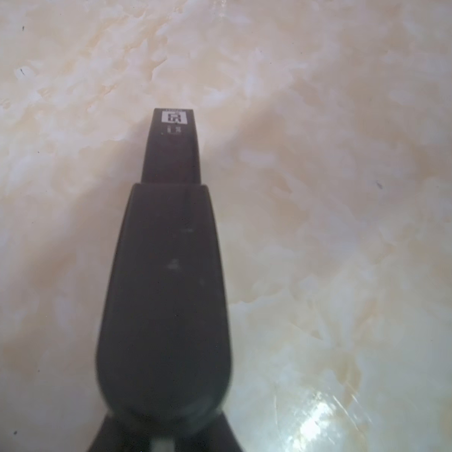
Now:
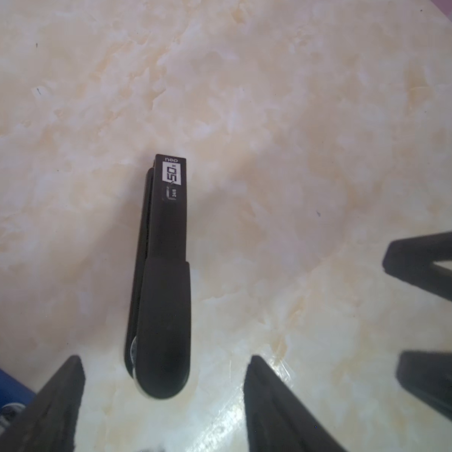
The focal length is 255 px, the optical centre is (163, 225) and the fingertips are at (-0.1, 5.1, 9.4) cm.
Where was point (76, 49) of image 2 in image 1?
[65, 28]
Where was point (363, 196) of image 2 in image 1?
[439, 161]
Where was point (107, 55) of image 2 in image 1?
[100, 31]
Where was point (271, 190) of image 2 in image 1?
[309, 159]
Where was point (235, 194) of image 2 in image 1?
[261, 167]
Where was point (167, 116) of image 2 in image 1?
[169, 86]
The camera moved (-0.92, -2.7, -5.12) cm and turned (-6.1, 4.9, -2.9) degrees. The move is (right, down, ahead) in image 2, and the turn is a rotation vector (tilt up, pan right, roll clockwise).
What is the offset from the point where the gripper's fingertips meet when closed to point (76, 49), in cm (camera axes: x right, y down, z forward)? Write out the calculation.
In image 1: (65, 28)
Lens distortion: small
Corrected for the turn = (65, 28) rotated by (6.1, -4.9, 2.9) degrees = (40, -35)
Disparity in y = -35 - 49 = -84 px
Pixels from centre = -35 - 225 = -260 px
Depth = (focal length * move down - pixels from centre * move ahead) / disparity = (255 * (-2.7) - (-260) * (-5.12)) / (-84) = (-688.5 - 1331.2) / (-84) = -2019.7 / (-84) = 24.0 cm
Right of the camera: about -8.2 cm
Down from the camera: about -15.5 cm
Offset = (right, down, depth) - fingertips = (-8.2, -15.5, 24.0) - (-0.1, 5.1, 9.4) = (-8.1, -20.6, 14.6) cm
Is that point where the fingertips would close? no
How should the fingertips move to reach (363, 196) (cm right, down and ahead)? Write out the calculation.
In image 1: (439, 161)
Lens distortion: small
Corrected for the turn = (439, 161) rotated by (6.1, -4.9, 2.9) degrees = (406, 151)
Disparity in y = 151 - 196 = -45 px
Pixels from centre = 151 - 225 = -74 px
Depth = (focal length * move down - pixels from centre * move ahead) / disparity = (255 * (-2.7) - (-74) * (-5.12)) / (-45) = (-688.5 - 378.88) / (-45) = -1067.38 / (-45) = 23.7 cm
Right of the camera: about 18.7 cm
Down from the camera: about -2.5 cm
Offset = (right, down, depth) - fingertips = (18.7, -2.5, 23.7) - (-0.1, 5.1, 9.4) = (18.8, -7.6, 14.3) cm
Is that point where the fingertips would close? no
